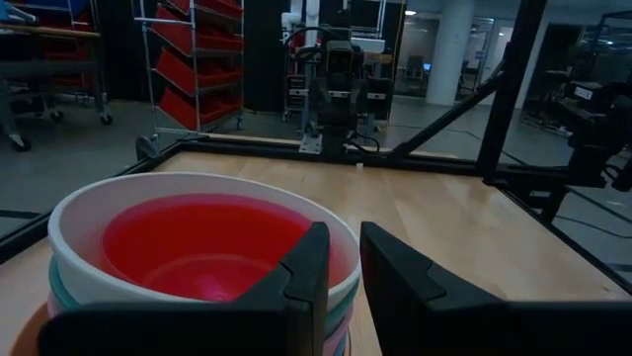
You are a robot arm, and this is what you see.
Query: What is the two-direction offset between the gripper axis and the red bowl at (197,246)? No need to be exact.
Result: Move the gripper 9 centimetres to the left and 6 centimetres down.
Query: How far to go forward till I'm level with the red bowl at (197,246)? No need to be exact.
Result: The red bowl at (197,246) is 10 centimetres ahead.
